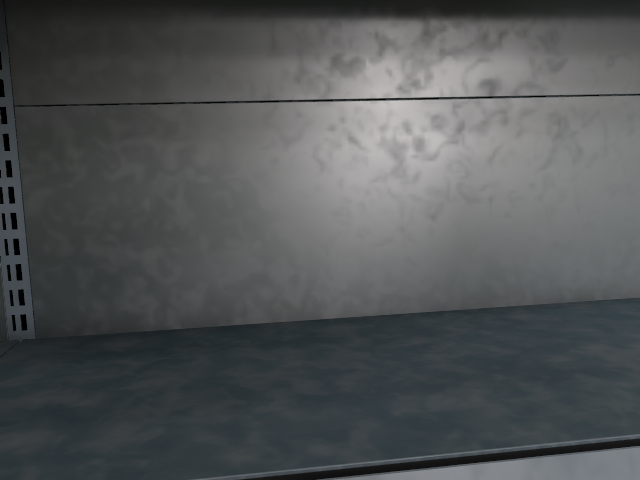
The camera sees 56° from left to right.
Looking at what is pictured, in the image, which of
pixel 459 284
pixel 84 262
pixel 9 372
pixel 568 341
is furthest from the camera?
pixel 459 284

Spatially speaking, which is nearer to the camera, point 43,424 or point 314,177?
point 43,424

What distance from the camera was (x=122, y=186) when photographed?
77.8cm

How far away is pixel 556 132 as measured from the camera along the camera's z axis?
852mm

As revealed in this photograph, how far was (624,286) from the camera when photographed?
89.6cm

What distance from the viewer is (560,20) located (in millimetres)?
834

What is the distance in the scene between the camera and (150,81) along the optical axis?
768 mm

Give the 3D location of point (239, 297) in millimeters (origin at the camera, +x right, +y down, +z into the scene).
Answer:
(-109, 78, 817)

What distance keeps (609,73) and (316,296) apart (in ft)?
1.708

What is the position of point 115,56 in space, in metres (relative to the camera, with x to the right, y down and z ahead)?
(-0.257, -0.231, 0.758)

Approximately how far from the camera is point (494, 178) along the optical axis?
84.8cm

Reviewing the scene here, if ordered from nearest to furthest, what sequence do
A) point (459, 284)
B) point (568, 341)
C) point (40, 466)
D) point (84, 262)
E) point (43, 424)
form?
point (40, 466) < point (43, 424) < point (568, 341) < point (84, 262) < point (459, 284)

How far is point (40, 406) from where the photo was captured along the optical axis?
1.821 ft

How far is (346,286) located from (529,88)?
37.6 cm

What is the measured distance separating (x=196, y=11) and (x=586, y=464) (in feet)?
2.166

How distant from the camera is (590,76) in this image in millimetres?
849

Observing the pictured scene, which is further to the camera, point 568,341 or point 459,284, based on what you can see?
point 459,284

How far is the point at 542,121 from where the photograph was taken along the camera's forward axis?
2.781 feet

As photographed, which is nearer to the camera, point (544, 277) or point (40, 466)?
point (40, 466)

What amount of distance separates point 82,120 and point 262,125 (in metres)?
0.227

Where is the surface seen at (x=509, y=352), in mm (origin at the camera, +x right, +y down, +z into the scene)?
(209, 124, 665)

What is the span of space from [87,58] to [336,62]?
316mm

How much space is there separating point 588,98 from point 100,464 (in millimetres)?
772
